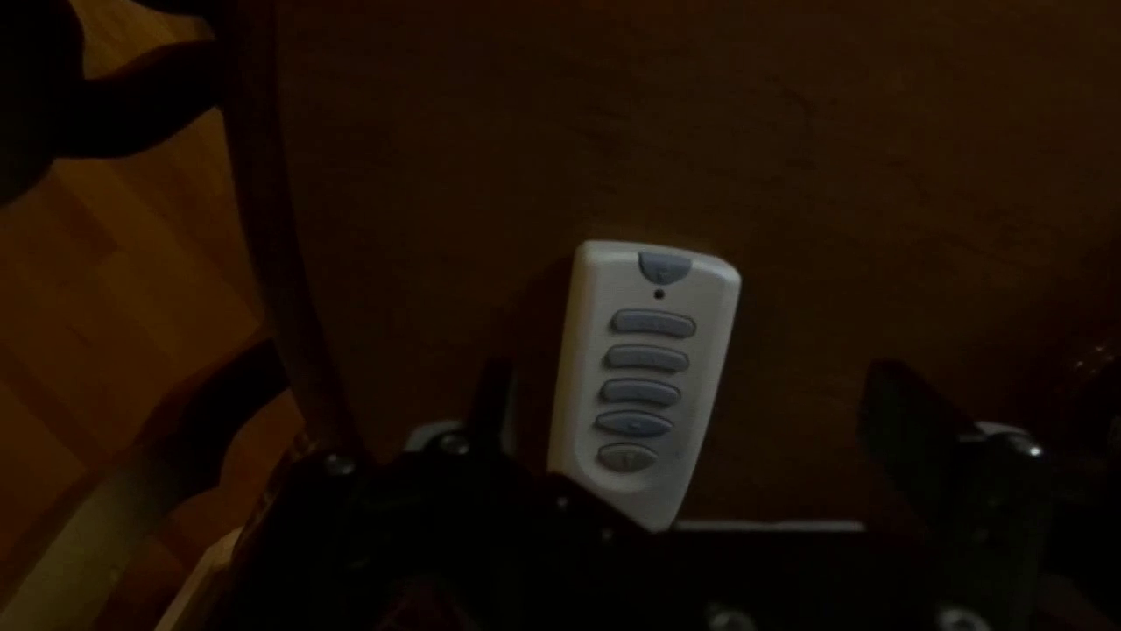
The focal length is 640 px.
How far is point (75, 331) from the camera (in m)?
1.025
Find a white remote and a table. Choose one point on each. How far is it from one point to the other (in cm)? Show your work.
White remote: at (644, 386), depth: about 19.8 cm
Table: at (833, 176), depth: about 19.9 cm
Difference in the image plane: about 8.8 cm
Depth difference = 19.9 - 19.8 = 0.1 cm
Distance = sqrt(difference in the image plane^2 + depth difference^2) = sqrt(8.8^2 + 0.1^2) = 8.8 cm
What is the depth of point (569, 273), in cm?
20.5
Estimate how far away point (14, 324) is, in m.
1.014
